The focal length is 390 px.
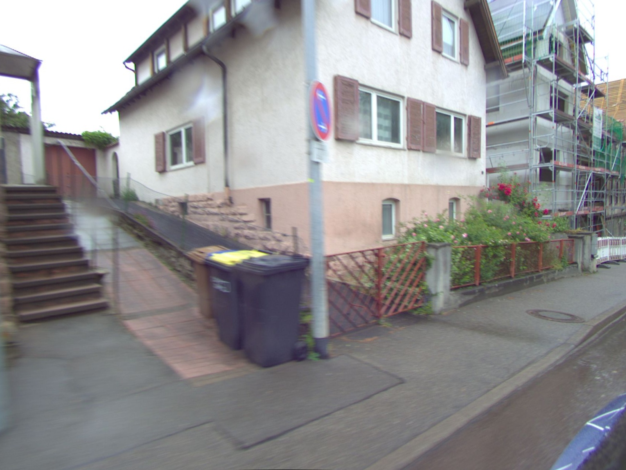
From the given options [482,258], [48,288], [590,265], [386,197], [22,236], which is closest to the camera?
[48,288]

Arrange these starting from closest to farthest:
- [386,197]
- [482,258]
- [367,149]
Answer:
[482,258], [367,149], [386,197]

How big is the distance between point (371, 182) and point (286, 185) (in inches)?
78.0

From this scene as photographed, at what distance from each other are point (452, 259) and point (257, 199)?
4653mm

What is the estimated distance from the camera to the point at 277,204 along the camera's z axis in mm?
8642

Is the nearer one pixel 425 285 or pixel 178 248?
pixel 425 285

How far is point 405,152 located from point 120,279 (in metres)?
7.16

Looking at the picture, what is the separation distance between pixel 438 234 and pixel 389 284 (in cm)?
112

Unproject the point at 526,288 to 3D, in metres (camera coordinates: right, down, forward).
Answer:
(4.63, 1.11, 8.79)

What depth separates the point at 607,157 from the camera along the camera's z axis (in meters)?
21.9

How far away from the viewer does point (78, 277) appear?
539cm

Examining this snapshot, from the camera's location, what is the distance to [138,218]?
8.76m

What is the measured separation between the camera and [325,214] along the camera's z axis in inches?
315

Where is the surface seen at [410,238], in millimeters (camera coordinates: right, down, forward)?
(1762, 53, 7196)

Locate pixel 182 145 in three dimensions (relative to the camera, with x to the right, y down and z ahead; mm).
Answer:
(-4126, -2704, 11962)

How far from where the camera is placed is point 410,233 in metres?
7.72

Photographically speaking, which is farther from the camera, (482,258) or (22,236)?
(482,258)

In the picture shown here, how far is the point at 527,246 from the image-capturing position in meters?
9.73

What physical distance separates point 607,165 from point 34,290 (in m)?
26.6

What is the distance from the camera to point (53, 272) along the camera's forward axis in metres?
5.43

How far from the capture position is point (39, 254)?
554 centimetres

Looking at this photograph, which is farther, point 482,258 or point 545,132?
point 545,132

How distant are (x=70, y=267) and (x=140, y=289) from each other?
41.4 inches
